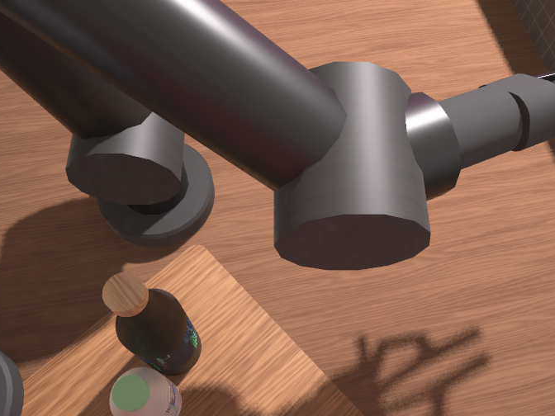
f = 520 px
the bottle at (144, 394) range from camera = 46.1 cm.
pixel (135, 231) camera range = 62.1 cm.
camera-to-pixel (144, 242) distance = 63.2 cm.
